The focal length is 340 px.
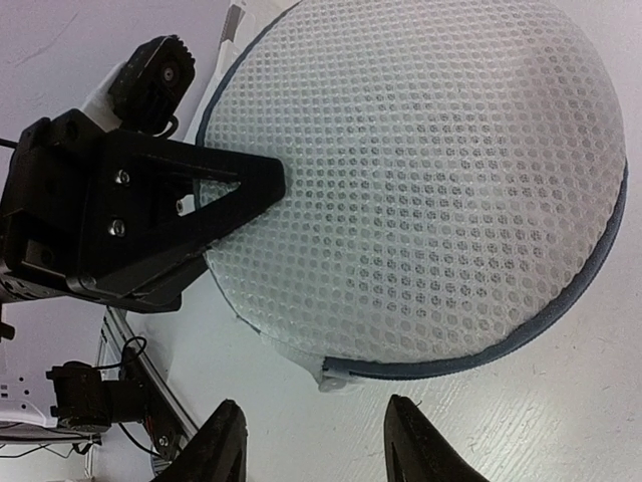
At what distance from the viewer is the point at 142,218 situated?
0.398ft

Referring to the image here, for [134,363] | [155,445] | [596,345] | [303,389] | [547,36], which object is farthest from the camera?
[134,363]

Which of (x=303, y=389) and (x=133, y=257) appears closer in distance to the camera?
(x=133, y=257)

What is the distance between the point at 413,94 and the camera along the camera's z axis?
0.10 m

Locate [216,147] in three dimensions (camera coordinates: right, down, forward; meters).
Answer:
(-0.040, -0.038, 0.133)

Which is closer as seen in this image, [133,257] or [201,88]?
[133,257]

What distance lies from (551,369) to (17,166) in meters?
0.29

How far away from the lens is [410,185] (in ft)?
0.31

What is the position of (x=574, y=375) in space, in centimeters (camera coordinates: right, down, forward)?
(15.9, 8.1, 15.9)

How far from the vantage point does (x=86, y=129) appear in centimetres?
11.3

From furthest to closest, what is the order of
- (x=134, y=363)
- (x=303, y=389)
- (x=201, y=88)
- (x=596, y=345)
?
1. (x=201, y=88)
2. (x=134, y=363)
3. (x=303, y=389)
4. (x=596, y=345)

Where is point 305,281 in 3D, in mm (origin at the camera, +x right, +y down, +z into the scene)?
(-3, 11, 99)

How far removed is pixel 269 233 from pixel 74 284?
75 millimetres

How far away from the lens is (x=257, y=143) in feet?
0.41

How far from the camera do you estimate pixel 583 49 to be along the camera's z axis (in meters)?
0.08

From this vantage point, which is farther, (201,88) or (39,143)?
(201,88)

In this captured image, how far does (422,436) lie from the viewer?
2.73 inches

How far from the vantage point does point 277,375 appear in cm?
30.6

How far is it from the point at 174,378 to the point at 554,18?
50.4 cm

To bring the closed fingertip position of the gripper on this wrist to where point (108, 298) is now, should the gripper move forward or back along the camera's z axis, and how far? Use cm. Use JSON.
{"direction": "forward", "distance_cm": 2.8}

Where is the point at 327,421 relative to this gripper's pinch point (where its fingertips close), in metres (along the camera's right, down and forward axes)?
(0.011, 0.099, 0.169)

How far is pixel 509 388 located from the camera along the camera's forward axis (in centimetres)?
18.4

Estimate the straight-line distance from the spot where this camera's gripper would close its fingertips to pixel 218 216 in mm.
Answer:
71

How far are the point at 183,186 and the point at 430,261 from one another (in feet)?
0.34

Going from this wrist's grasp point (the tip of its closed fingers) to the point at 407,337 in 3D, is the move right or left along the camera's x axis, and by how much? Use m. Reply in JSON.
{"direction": "right", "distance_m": 0.023}

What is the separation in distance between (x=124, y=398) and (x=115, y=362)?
16.3cm

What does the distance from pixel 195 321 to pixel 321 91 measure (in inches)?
14.04
